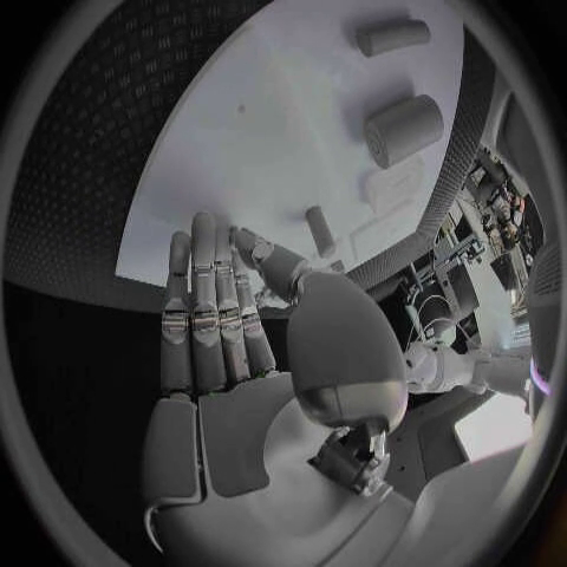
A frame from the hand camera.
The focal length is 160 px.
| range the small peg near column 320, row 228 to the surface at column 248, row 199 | 0.062 m. |
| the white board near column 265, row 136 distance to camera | 0.078 m. |
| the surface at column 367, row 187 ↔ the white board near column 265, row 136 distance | 0.122 m. |
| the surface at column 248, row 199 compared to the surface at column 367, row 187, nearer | The surface at column 248, row 199. |
